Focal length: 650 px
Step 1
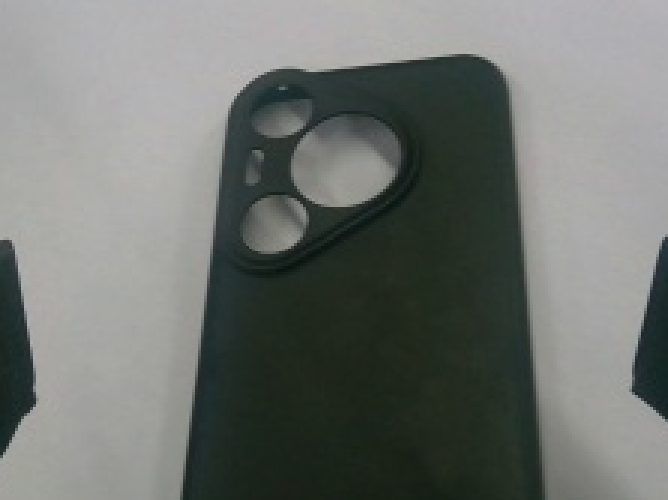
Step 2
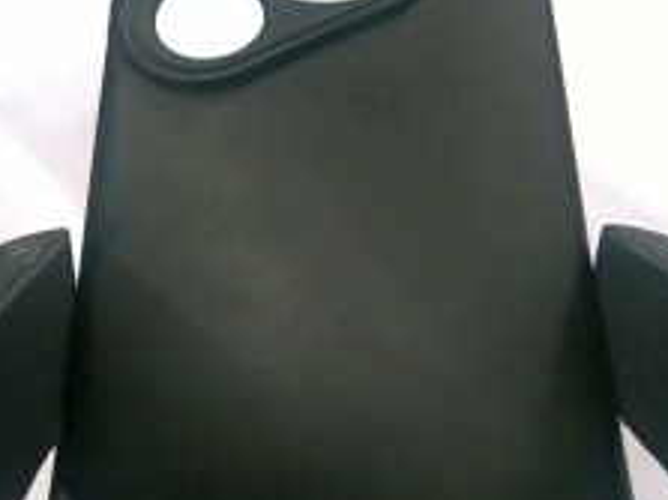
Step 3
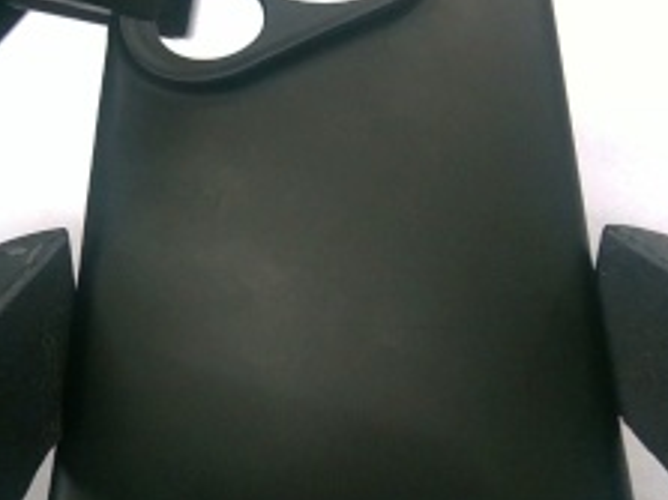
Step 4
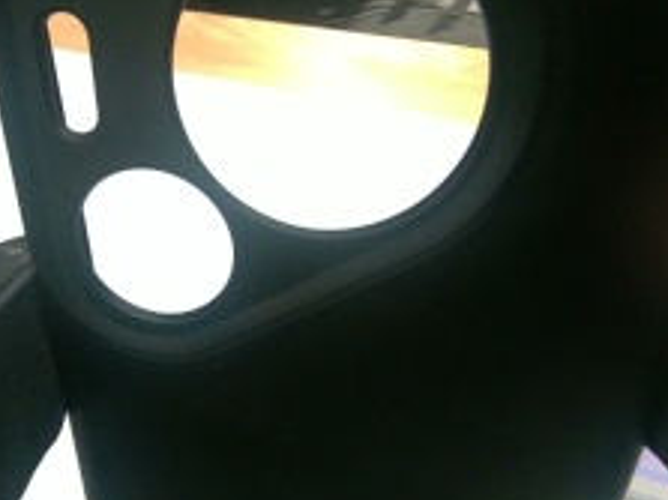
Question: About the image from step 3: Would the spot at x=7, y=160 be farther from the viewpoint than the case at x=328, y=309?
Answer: yep

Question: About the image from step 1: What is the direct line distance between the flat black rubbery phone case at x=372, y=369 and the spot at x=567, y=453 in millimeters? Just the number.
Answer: 45

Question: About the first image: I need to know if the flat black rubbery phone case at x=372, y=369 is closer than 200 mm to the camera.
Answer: yep

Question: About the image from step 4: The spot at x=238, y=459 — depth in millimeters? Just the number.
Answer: 81

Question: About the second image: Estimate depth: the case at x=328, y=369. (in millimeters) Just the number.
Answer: 89

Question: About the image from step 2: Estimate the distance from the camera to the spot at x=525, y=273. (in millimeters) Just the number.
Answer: 96

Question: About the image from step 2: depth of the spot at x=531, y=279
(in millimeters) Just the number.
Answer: 96

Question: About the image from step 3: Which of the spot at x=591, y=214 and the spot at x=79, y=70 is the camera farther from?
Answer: spot at x=79, y=70

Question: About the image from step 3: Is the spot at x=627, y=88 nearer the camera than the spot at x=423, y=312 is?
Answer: nope

